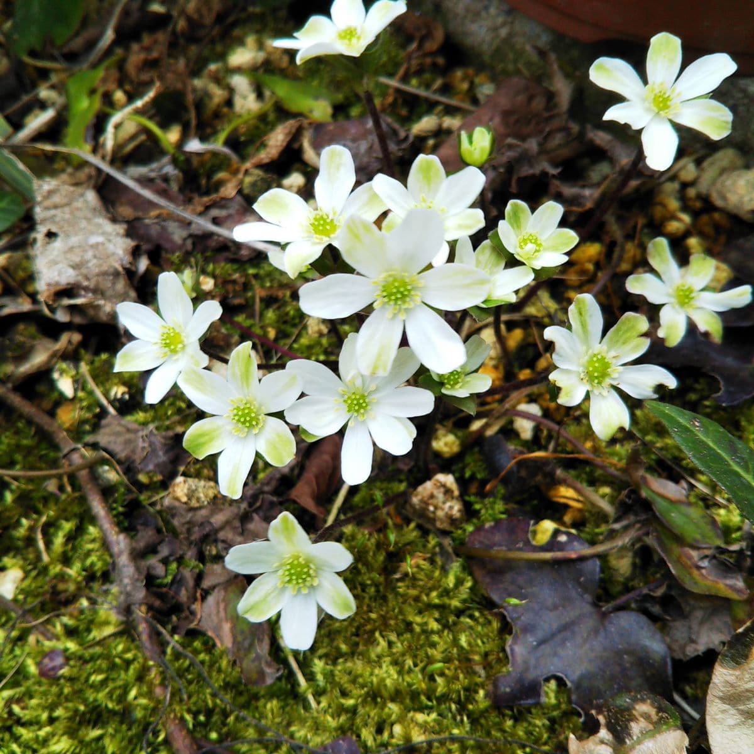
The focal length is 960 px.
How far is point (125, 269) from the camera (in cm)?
19.1
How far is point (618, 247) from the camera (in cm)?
18.6
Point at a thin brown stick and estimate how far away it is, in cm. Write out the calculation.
Pixel: (555, 554)
Edge pixels: (459, 554), (648, 530)
Apparent size = √((648 - 459)² + (554 - 530)²) = 191 px
Real size ≈ 3.2 cm
Depth = focal length · real size / apparent size = 960 · 3.2 / 191 = 16.1 cm
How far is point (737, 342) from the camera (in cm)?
17.7
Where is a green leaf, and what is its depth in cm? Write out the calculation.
Pixel: (81, 105)
Edge pixels: (74, 148), (88, 71)
Apparent size = √((88 - 74)² + (148 - 71)²) = 78 px
Real size ≈ 1.7 cm
Depth = focal length · real size / apparent size = 960 · 1.7 / 78 = 20.9 cm
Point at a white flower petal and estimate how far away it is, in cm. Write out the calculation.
Pixel: (336, 295)
Edge pixels: (298, 301), (374, 289)
Apparent size = √((374 - 298)² + (301 - 289)²) = 77 px
Real size ≈ 1.1 cm
Depth = focal length · real size / apparent size = 960 · 1.1 / 77 = 13.7 cm
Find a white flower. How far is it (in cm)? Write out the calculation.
Pixel: (398, 293)
Edge pixels: (340, 252), (463, 344)
Apparent size = √((463 - 340)² + (344 - 252)²) = 154 px
Real size ≈ 2.1 cm
Depth = focal length · real size / apparent size = 960 · 2.1 / 154 = 13.1 cm
